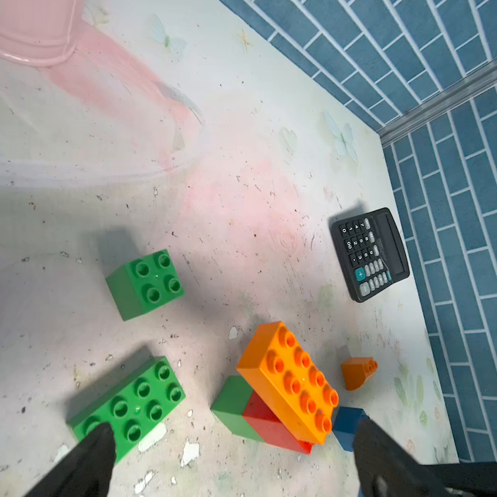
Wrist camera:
The axial distance from the jaws to the green oblong eight-stud brick at pixel column 127, row 402 is 5cm.
In this image, the green oblong eight-stud brick at pixel column 127, row 402 sits on the gripper's left.
